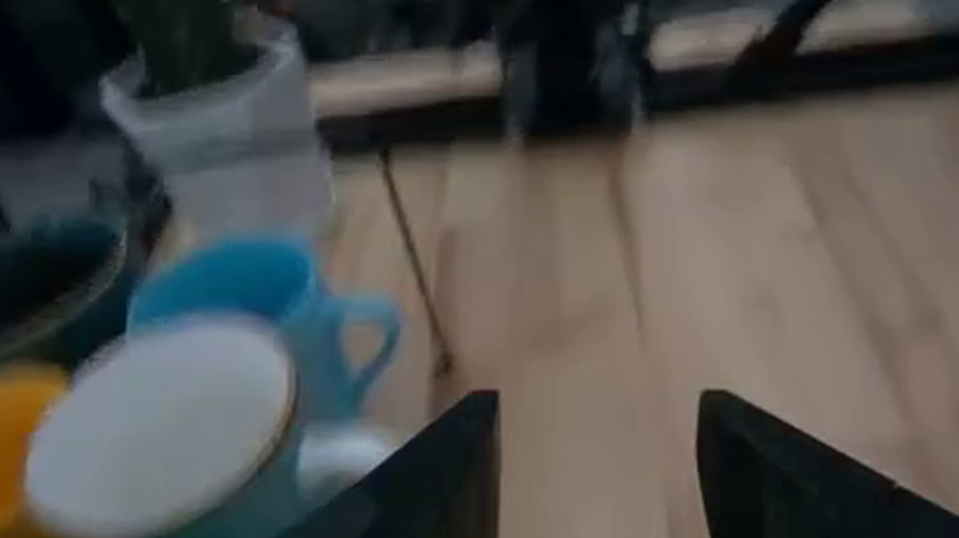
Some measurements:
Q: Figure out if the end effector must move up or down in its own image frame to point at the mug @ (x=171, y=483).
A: down
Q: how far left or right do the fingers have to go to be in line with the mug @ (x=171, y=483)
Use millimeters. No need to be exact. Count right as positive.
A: -114
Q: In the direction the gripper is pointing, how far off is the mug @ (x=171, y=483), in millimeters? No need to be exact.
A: 83
